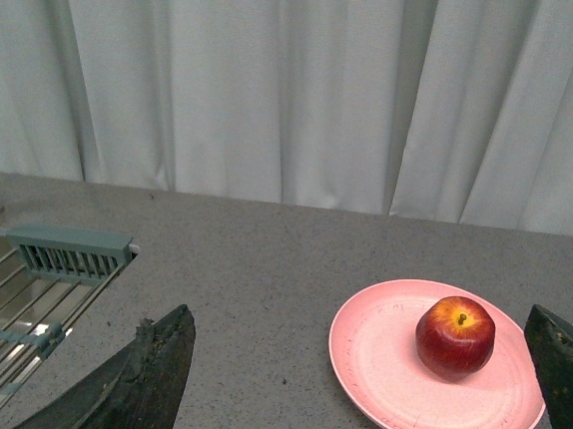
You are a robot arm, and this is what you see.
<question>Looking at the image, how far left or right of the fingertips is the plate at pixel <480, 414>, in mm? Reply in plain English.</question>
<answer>The left/right gap between the gripper fingers and the plate at pixel <480, 414> measures 150 millimetres right.</answer>
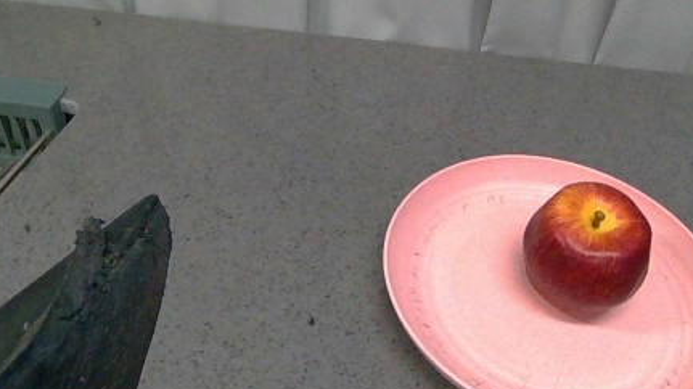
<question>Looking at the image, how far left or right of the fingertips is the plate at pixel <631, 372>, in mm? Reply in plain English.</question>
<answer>The left/right gap between the gripper fingers and the plate at pixel <631, 372> measures 149 millimetres right.</answer>
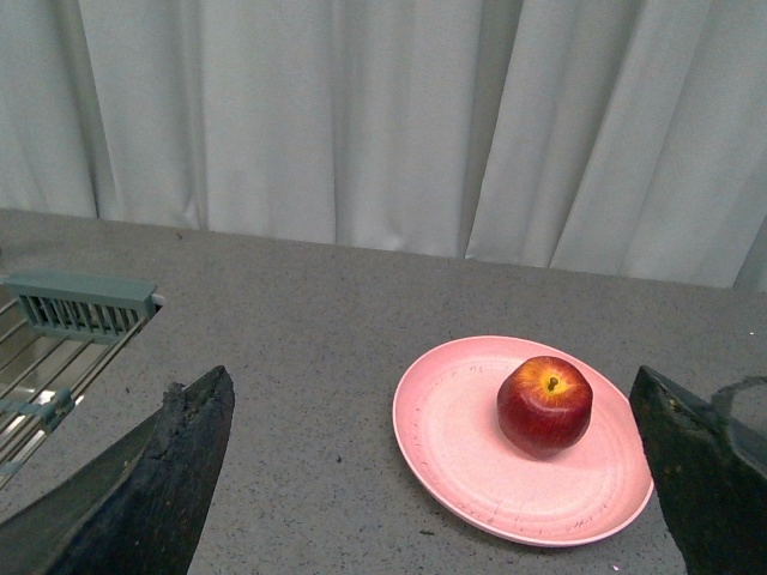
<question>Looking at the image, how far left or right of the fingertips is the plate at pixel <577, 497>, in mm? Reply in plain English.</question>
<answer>The left/right gap between the gripper fingers and the plate at pixel <577, 497> measures 150 millimetres right.</answer>
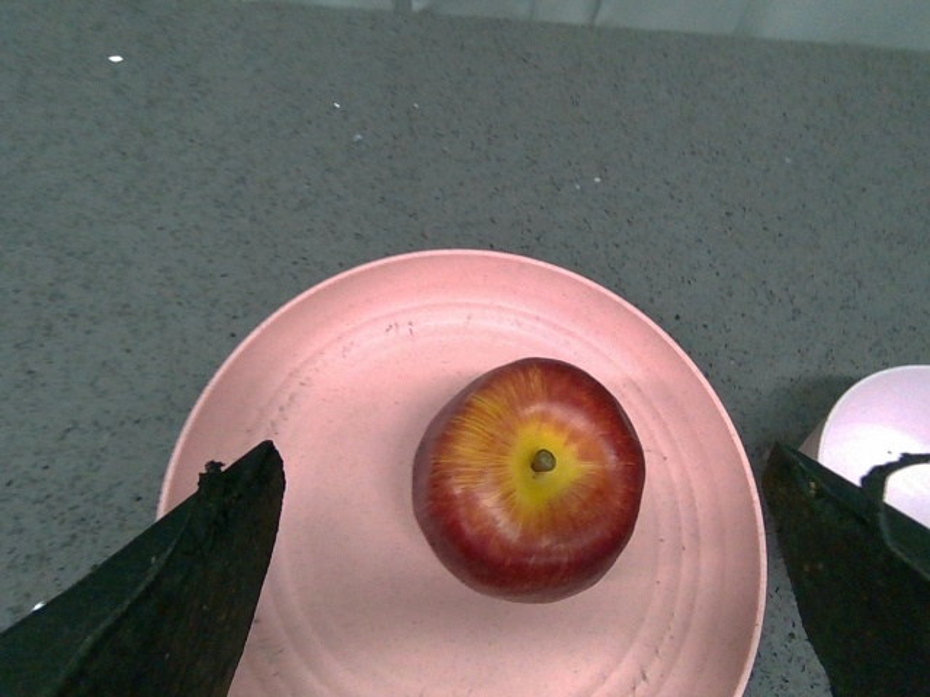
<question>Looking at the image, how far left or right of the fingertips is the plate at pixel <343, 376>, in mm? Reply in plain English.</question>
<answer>The left/right gap between the gripper fingers and the plate at pixel <343, 376> measures 63 millimetres left.</answer>
